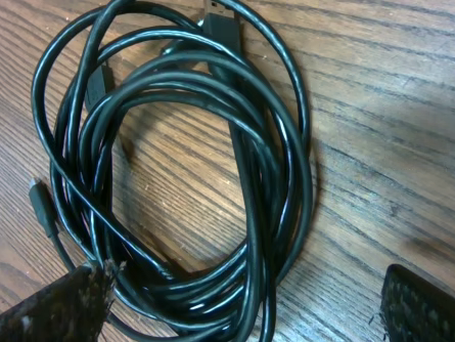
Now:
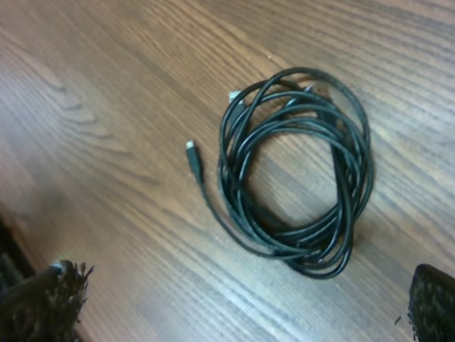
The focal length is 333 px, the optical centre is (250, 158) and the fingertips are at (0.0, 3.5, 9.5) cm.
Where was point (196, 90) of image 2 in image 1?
[5, 92]
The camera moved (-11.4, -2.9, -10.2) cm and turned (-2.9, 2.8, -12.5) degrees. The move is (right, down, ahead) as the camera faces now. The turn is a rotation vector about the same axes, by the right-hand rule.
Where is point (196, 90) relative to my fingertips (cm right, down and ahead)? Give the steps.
Match in image 1: (5, 92)
Lens distortion: small
Without the rotation = (5, 92) rotated by (2.9, -2.8, 12.5) degrees = (-2, 15)
Disparity in x = -2 - 196 = -198 px
Pixels from centre = -2 - 250 = -252 px
Depth = (focal length · move right - pixels from centre · move ahead) / disparity = (333 · (-11.4) - (-252) · (-10.2)) / (-198) = (-3796.2 - 2570.4) / (-198) = -6366.6 / (-198) = 32.2 cm
Right of the camera = (x - centre x) · depth / focal length = (196 - 250) · 32.2 / 333 = -5.2 cm
Down from the camera = (y - centre y) · depth / focal length = (90 - 158) · 32.2 / 333 = -6.6 cm
Offset = (right, down, depth) - fingertips = (-5.2, -6.6, 32.2) - (0.0, 3.5, 9.5) = (-5.2, -10.1, 22.7) cm
Between the fingers? no
